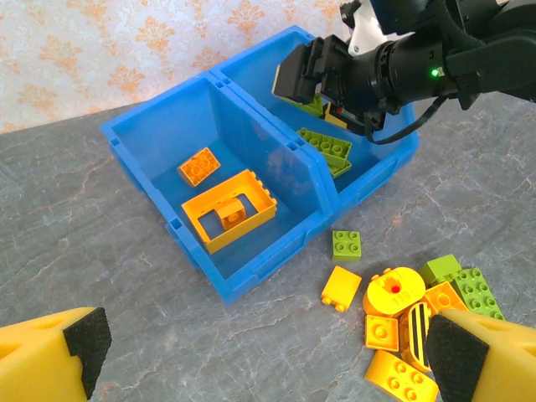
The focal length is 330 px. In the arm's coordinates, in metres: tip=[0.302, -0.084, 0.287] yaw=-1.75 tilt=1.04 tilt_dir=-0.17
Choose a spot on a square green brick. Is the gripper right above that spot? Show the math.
Square green brick: pixel (444, 268)
Going straight down, the gripper lands at: (274, 391)
Gap right in the picture ~ 0.185 m
Gap up in the picture ~ 0.114 m
Picture right, in the arm's axes = (cos(yaw), sin(yaw)) = (cos(-1.75), sin(-1.75)) = (-0.178, -0.984)
Picture up, in the arm's axes = (-sin(yaw), cos(yaw)) = (0.984, -0.178)
Move = gap right * picture right + gap up * picture up = 0.185 * (-0.178, -0.984) + 0.114 * (0.984, -0.178) = (0.079, -0.202) m
New position = tip + move = (0.302, -0.084) + (0.079, -0.202) = (0.381, -0.286) m
Length of the move = sqrt(0.079**2 + (-0.202)**2) = 0.217 m
Lined up (within 0.02 m)? 0.217 >= 0.02, so no
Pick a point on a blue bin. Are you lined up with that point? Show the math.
Blue bin: pixel (226, 110)
Going straight down, the gripper lands at: (274, 391)
Gap right in the picture ~ -0.056 m
Gap up in the picture ~ 0.308 m
Picture right, in the arm's axes = (cos(yaw), sin(yaw)) = (cos(-1.75), sin(-1.75)) = (-0.178, -0.984)
Picture up, in the arm's axes = (-sin(yaw), cos(yaw)) = (0.984, -0.178)
Move = gap right * picture right + gap up * picture up = -0.056 * (-0.178, -0.984) + 0.308 * (0.984, -0.178) = (0.313, 0.000) m
New position = tip + move = (0.302, -0.084) + (0.313, 0.000) = (0.615, -0.084) m
Length of the move = sqrt(0.313**2 + 0.000**2) = 0.313 m
Lined up (within 0.02 m)? 0.313 >= 0.02, so no
